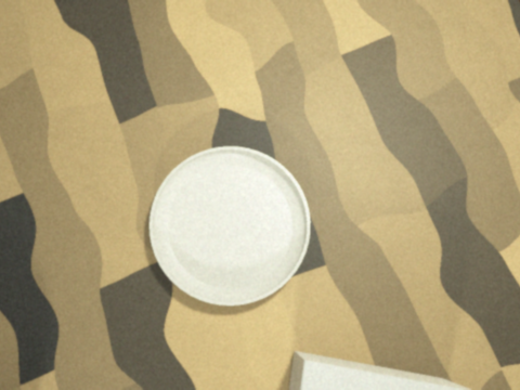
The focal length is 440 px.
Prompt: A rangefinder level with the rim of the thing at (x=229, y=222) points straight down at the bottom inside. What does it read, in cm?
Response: 1 cm

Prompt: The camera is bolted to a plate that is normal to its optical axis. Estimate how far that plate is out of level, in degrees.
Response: 14 deg

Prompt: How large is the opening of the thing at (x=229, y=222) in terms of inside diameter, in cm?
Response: 13 cm

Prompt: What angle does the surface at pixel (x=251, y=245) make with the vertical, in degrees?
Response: 90 deg

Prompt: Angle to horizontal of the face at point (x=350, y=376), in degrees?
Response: 0 deg

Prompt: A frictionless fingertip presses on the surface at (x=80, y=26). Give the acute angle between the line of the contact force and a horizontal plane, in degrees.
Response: 90 deg

